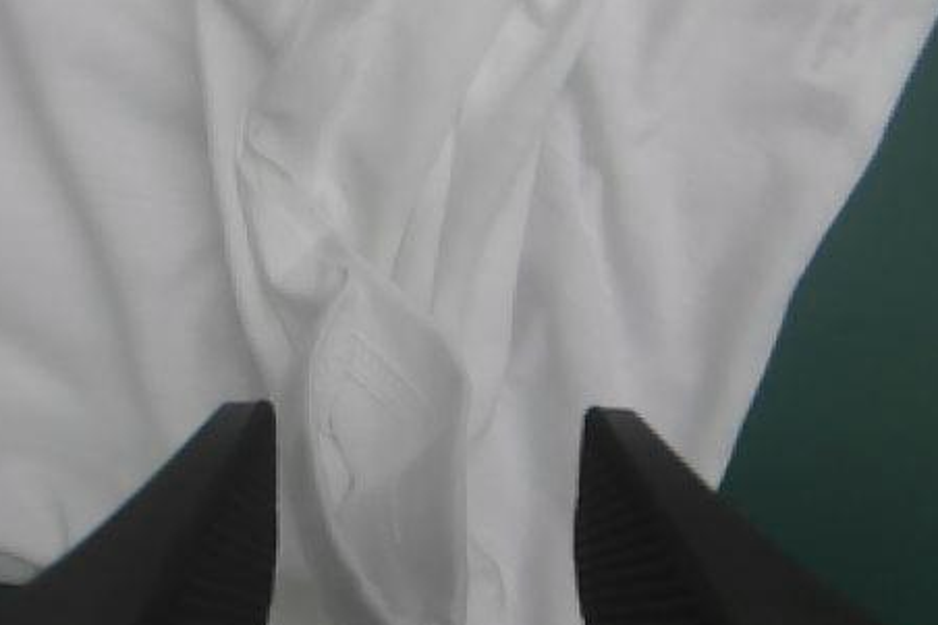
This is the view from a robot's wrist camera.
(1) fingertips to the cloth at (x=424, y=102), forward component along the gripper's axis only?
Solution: 4.6 in
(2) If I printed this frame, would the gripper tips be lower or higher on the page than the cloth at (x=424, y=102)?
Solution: lower
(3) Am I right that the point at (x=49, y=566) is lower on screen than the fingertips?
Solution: yes
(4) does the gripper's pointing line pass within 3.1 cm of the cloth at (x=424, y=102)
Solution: yes
